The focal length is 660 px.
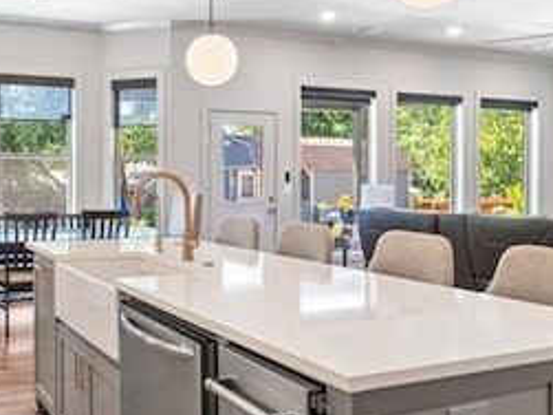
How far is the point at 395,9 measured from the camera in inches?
257

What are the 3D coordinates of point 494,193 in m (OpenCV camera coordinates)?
(2.67, -0.21, 9.14)

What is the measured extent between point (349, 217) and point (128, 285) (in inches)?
238

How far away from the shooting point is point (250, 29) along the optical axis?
6.99 metres

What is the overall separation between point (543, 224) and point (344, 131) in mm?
3405

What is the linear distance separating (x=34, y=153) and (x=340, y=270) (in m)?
4.77

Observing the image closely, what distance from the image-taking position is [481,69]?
885 centimetres

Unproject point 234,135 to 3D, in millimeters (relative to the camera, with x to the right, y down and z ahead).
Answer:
(-468, -760, 6989)

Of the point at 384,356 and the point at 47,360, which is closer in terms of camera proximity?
the point at 384,356

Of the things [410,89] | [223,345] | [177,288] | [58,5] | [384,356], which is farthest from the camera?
[410,89]

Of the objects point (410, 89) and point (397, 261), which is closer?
point (397, 261)

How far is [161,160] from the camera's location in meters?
6.56

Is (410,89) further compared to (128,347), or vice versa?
(410,89)

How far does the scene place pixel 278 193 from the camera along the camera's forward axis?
7296 millimetres

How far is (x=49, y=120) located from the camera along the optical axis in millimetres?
6471

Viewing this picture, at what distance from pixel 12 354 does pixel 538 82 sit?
7.67 meters

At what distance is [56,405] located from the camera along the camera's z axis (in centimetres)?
296

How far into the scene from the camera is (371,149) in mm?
8046

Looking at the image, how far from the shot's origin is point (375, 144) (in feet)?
26.3

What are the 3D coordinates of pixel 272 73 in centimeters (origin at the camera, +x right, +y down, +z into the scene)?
(-8, -145, 721)

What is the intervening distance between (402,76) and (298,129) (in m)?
1.61

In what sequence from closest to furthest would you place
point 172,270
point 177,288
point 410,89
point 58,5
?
point 177,288 → point 172,270 → point 58,5 → point 410,89

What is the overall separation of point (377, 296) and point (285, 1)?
4552 millimetres
